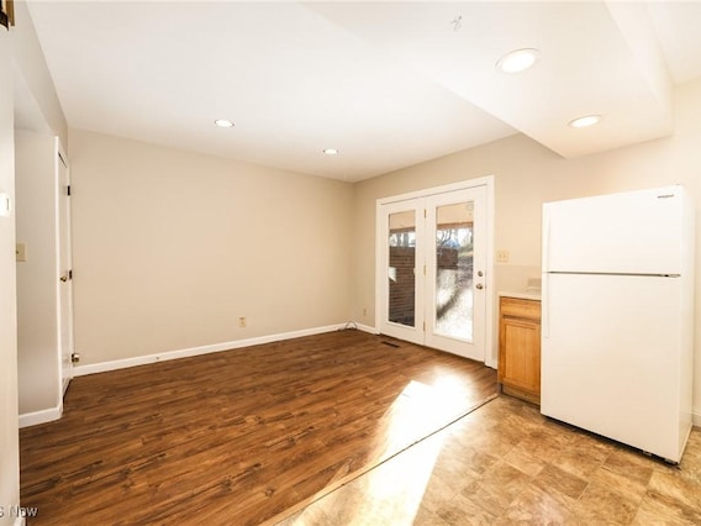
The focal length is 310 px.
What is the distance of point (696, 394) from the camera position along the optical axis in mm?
2110

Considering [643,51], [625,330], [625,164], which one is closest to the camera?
[643,51]

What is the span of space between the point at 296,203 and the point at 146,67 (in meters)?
2.63

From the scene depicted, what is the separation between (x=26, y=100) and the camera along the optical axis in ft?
6.17

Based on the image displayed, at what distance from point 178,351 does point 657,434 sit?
4.37 m

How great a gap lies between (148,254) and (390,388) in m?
3.04

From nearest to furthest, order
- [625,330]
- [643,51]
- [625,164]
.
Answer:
[643,51], [625,330], [625,164]

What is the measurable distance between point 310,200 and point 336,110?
2200mm

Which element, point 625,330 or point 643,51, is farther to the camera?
point 625,330

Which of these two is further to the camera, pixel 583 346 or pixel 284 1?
pixel 583 346

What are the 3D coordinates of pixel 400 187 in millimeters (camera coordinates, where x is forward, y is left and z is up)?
(4498, -744, 1106)

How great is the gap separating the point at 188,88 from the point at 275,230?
2.27m

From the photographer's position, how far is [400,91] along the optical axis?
240cm

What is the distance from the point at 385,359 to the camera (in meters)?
3.64

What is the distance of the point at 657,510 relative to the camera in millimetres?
1419

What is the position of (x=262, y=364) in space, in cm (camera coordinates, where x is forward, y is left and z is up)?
(352, 98, -114)

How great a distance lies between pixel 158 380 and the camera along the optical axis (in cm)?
309

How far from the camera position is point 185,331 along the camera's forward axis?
3.85 meters

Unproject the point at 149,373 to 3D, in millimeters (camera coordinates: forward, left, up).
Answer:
(3291, 2054, -1140)

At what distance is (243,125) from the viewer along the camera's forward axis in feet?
10.1

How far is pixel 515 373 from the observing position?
8.52ft

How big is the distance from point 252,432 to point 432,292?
108 inches
